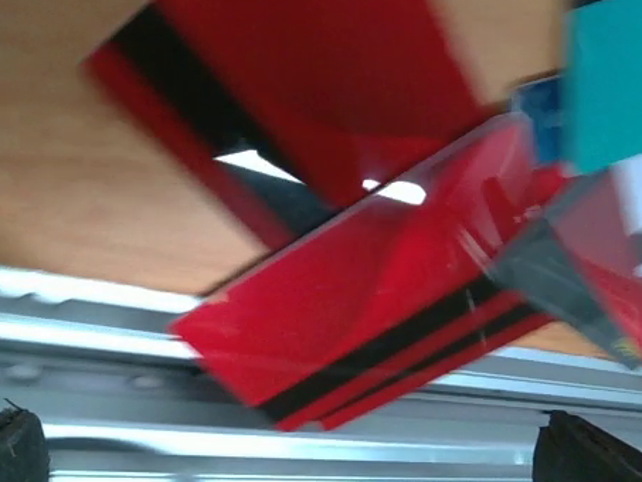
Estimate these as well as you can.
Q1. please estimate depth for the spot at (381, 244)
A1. Looks like 5.0 inches.

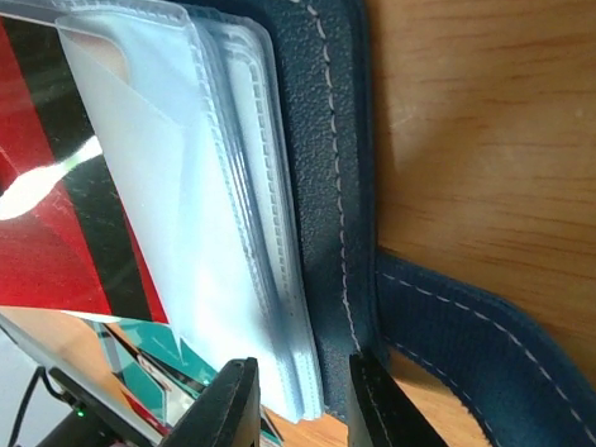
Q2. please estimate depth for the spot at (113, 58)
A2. Looks like 2.6 inches.

